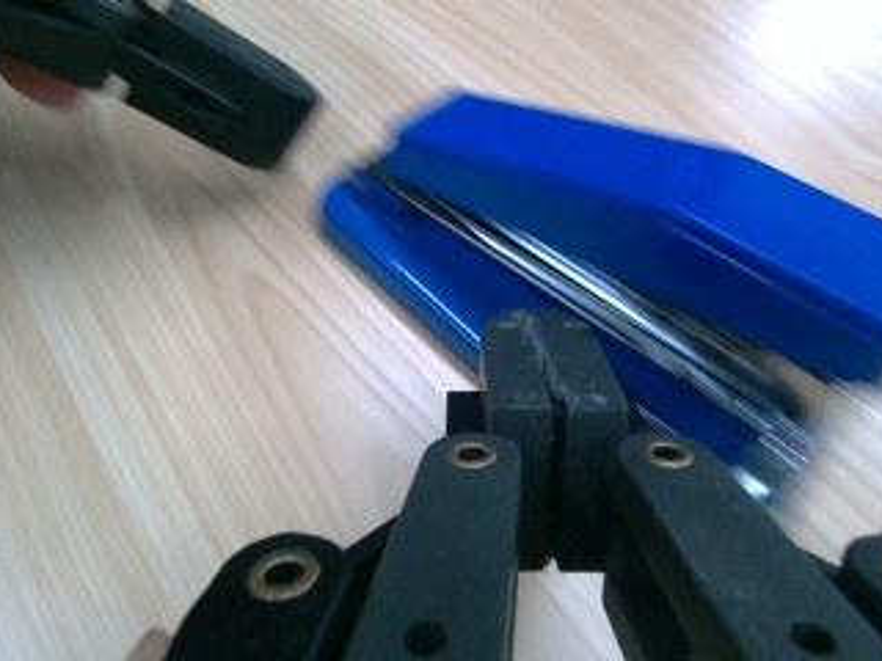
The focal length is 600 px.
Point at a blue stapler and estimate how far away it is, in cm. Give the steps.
Position in the image: (527, 207)
Edge pixels: (376, 161), (878, 376)
Apparent span = √((878 − 376)² + (376 − 161)²) = 546 px
True span ≈ 11.9 cm
Distance = focal length × true span / apparent span = 600 × 11.9 / 546 = 13.1 cm
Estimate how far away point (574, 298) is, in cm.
12.7
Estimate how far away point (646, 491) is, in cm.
6.4
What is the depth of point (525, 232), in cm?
13.2
